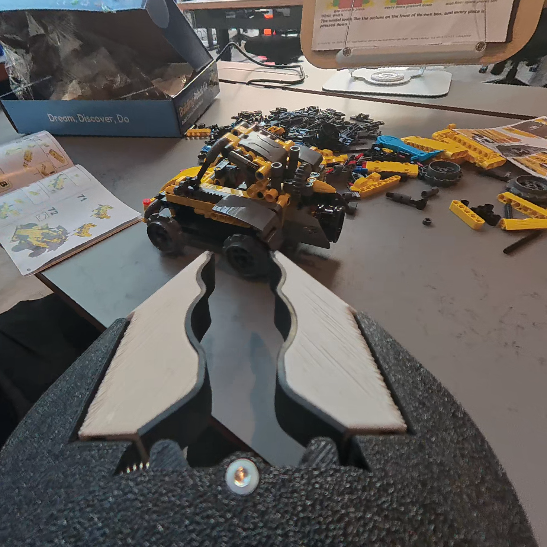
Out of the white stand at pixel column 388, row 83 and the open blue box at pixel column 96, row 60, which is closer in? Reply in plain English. Looks like the open blue box.
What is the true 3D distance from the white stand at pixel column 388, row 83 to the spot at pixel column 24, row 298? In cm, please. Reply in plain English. They're about 142.4 centimeters apart.
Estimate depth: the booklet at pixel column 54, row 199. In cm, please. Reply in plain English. 33.9 centimeters, roughly.
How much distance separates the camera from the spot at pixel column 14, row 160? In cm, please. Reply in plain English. About 35.7 centimeters.
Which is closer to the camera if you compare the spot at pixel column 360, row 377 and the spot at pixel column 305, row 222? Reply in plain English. The spot at pixel column 360, row 377 is nearer.
